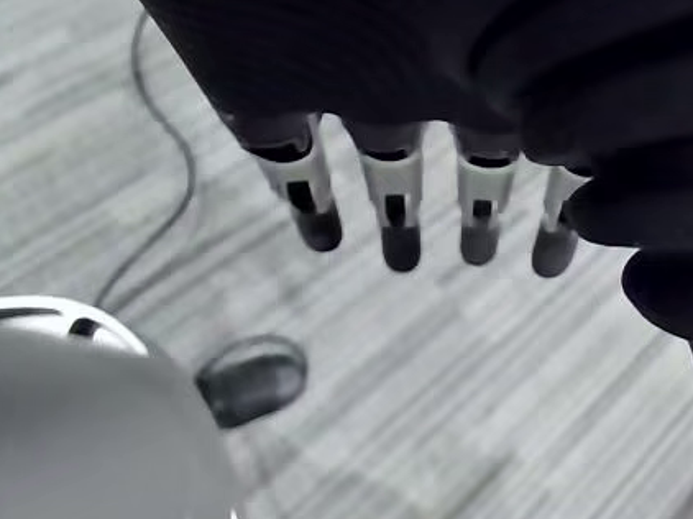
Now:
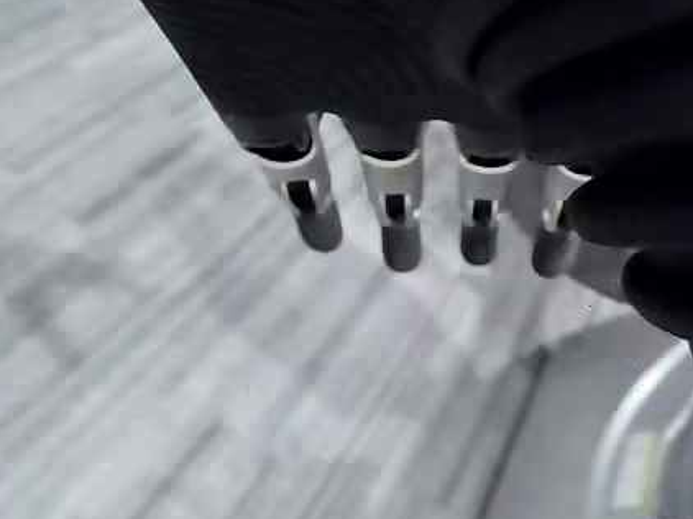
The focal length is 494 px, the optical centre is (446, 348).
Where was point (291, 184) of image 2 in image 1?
on the gripper
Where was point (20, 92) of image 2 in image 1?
hidden
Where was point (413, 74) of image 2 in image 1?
on the gripper
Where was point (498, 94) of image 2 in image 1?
on the gripper
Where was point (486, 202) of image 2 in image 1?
on the gripper
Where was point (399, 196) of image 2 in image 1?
on the gripper
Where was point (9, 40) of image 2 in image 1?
hidden
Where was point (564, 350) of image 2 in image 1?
out of view
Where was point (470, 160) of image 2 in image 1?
on the gripper
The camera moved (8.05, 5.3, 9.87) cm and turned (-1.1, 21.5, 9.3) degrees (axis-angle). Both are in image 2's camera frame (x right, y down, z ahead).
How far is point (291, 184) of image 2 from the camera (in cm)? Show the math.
Match in image 1: it moves with the camera, so can't triangulate
Estimated depth ≈ 14.4 cm
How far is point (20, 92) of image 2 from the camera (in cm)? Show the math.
Match in image 1: hidden, so can't triangulate
Estimated depth ≈ 49.7 cm
